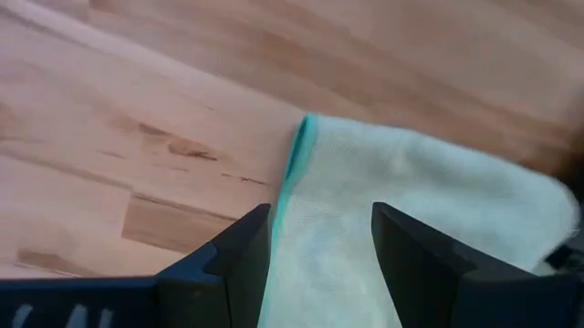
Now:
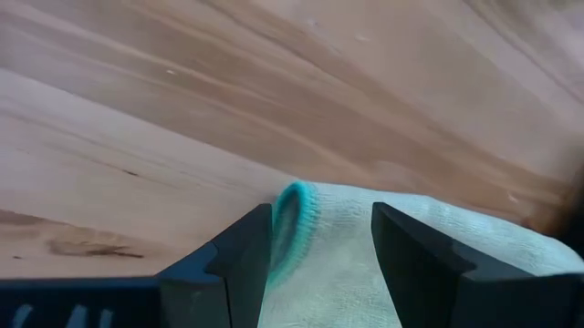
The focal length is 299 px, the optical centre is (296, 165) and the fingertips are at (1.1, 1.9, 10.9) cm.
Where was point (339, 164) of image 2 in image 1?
[343, 103]
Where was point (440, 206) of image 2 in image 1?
[420, 142]
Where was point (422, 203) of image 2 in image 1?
[405, 137]
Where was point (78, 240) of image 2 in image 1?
[182, 147]
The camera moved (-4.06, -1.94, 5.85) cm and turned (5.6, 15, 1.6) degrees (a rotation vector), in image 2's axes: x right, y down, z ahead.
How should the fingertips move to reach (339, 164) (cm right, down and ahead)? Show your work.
Same point in image 1: (343, 103)
Lens distortion: small
With the camera's turn undone = (343, 103) rotated by (-5.6, -15, -1.6) degrees = (263, 133)
Shift in x = 263 - 339 = -76 px
Pixels from centre = 263 - 296 = -33 px
Depth = (focal length * move right - pixels from centre * move ahead) / shift = (299 * (-4.06) - (-33) * 5.85) / (-76) = (-1213.94 - (-193.05)) / (-76) = -1020.89 / (-76) = 13.4 cm
Right of the camera = (x - centre x) * depth / focal length = (339 - 296) * 13.4 / 299 = 1.9 cm
Down from the camera = (y - centre y) * depth / focal length = (164 - 165) * 13.4 / 299 = 0.0 cm
Offset = (right, down, depth) - fingertips = (1.9, 0.0, 13.4) - (1.1, 1.9, 10.9) = (0.8, -1.9, 2.5) cm
Is that point where the fingertips would close? no
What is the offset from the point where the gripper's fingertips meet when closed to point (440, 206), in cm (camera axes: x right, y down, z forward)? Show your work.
Same point in image 1: (420, 142)
Lens distortion: small
With the camera's turn undone = (420, 142) rotated by (-5.6, -15, -1.6) degrees = (335, 170)
Shift in x = 335 - 440 = -105 px
Pixels from centre = 335 - 296 = 39 px
Depth = (focal length * move right - pixels from centre * move ahead) / shift = (299 * (-4.06) - 39 * 5.85) / (-105) = (-1213.94 - 228.15) / (-105) = -1442.09 / (-105) = 13.7 cm
Right of the camera = (x - centre x) * depth / focal length = (440 - 296) * 13.7 / 299 = 6.6 cm
Down from the camera = (y - centre y) * depth / focal length = (206 - 165) * 13.7 / 299 = 1.9 cm
Offset = (right, down, depth) - fingertips = (6.6, 1.9, 13.7) - (1.1, 1.9, 10.9) = (5.5, 0.0, 2.8) cm
Is that point where the fingertips would close? no
